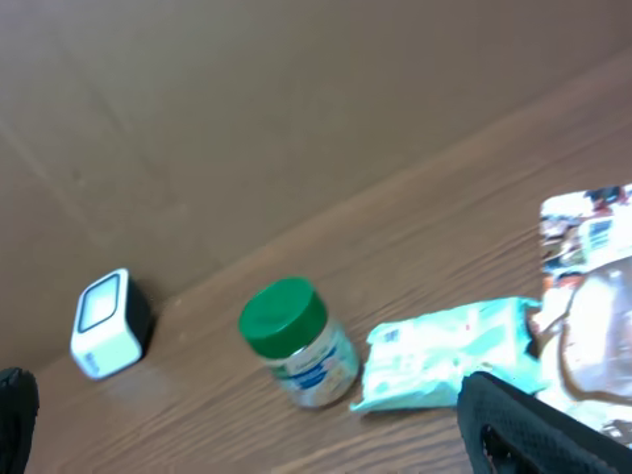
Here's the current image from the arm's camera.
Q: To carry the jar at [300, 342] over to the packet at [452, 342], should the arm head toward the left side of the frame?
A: No.
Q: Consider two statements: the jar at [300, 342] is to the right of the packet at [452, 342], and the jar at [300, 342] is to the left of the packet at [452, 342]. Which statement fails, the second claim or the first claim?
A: The first claim.
